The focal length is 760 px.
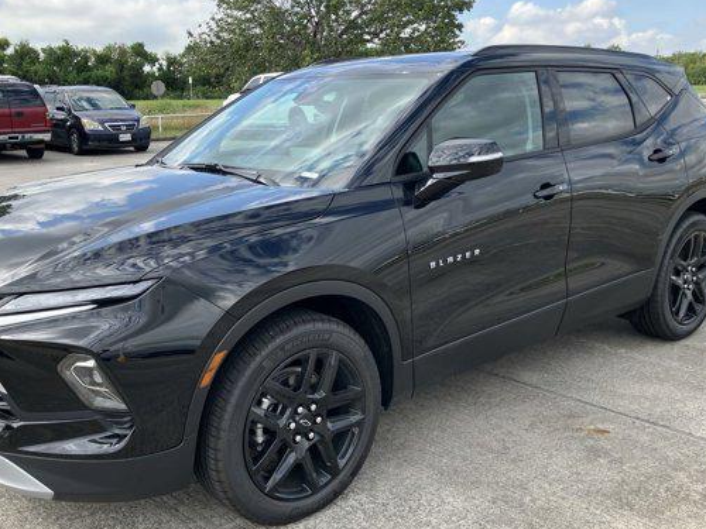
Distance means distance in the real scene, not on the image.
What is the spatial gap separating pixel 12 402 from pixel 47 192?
4.24ft

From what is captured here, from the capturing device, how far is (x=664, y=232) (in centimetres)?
446

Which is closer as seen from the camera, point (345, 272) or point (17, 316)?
point (17, 316)

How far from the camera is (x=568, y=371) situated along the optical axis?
14.4 ft

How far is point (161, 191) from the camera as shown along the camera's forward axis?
122 inches

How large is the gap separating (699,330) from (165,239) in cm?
393

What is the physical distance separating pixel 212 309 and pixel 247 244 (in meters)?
0.29

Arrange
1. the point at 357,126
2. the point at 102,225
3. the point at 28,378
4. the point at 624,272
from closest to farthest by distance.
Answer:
the point at 28,378
the point at 102,225
the point at 357,126
the point at 624,272

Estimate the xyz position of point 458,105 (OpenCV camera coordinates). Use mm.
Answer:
(468, -713, 3432)

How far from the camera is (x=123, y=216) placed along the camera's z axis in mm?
2784

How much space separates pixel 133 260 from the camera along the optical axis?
2.45 metres

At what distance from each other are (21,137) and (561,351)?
1473cm

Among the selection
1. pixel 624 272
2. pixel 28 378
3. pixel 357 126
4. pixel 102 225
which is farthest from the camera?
pixel 624 272

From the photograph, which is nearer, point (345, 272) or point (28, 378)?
point (28, 378)

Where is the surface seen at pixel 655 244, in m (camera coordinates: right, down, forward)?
(1.73, -0.11, 4.42)

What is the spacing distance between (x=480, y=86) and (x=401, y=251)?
1.02m

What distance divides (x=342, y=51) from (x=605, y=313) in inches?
1309

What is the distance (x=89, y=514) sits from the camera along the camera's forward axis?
2.88 m

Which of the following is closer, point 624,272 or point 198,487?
point 198,487

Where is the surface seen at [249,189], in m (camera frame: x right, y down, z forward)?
(-0.42, -0.30, 3.05)

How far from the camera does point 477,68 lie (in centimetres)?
355

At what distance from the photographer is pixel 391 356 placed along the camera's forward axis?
309 cm

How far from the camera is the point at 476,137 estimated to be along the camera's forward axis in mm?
3485
